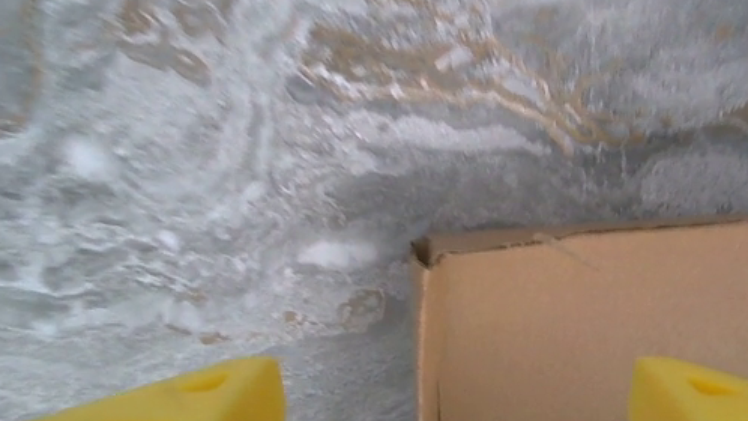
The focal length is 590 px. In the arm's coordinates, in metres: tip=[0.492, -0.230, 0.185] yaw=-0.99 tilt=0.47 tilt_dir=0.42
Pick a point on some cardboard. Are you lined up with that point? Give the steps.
Cardboard: pixel (535, 318)
Going straight down, the gripper lands at: (426, 257)
Offset right in the picture ≈ 0.048 m
Offset up in the picture ≈ -0.028 m
Picture right, in the arm's axes = (cos(yaw), sin(yaw)) = (cos(-0.99), sin(-0.99)) = (0.549, -0.836)
Picture up, in the arm's axes = (-sin(yaw), cos(yaw)) = (0.836, 0.549)
Move = offset right * picture right + offset up * picture up = 0.048 * (0.549, -0.836) + (-0.028) * (0.836, 0.549) = (0.003, -0.056) m
New position = tip + move = (0.492, -0.230) + (0.003, -0.056) = (0.495, -0.286) m
Distance to move = sqrt(0.003^2 + (-0.056)^2) = 0.056 m
Lined up (within 0.02 m)? 0.056 >= 0.02, so no
